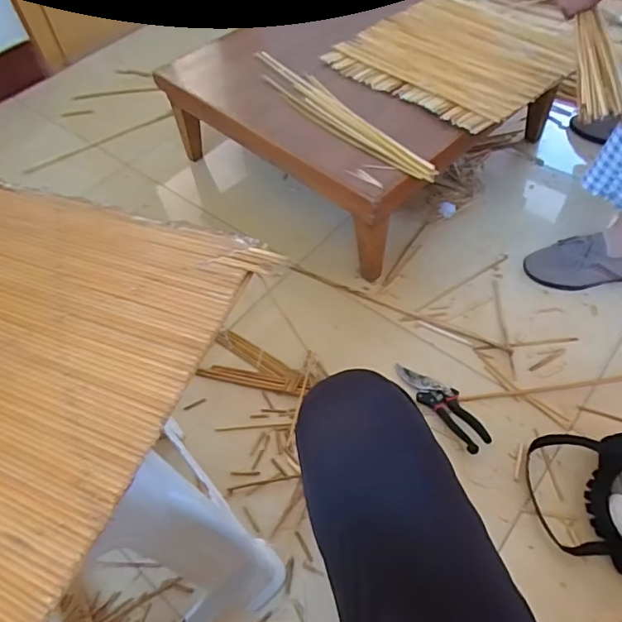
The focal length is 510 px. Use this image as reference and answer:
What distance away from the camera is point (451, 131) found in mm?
920

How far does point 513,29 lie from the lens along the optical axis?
3.796 ft

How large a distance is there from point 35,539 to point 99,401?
105mm

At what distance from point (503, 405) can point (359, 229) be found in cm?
39.6

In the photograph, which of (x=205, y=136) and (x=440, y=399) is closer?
(x=440, y=399)

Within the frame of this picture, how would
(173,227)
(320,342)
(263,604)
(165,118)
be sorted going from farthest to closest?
1. (165,118)
2. (320,342)
3. (263,604)
4. (173,227)

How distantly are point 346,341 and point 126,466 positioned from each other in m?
0.619

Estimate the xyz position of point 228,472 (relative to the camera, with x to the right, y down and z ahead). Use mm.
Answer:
(-134, 263, 837)

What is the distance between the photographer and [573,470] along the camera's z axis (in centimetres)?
79.9

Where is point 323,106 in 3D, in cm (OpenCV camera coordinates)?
(2.5, -40.1, 100.6)

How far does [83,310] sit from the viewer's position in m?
0.467

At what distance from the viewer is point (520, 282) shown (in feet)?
3.317

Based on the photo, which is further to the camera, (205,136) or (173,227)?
(205,136)

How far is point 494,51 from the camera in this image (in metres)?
1.059

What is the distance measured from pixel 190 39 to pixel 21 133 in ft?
1.869

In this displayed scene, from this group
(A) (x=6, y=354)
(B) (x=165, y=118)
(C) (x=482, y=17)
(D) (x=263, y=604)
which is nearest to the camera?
(A) (x=6, y=354)

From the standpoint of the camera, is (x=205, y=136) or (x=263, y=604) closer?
(x=263, y=604)

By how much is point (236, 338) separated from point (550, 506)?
0.590 m

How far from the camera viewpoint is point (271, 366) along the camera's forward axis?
938mm

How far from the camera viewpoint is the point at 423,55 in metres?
1.075

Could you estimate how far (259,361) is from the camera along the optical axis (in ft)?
3.101

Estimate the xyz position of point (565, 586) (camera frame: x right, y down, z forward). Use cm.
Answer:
(34.5, 37.4, 69.7)

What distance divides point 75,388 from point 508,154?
3.773ft
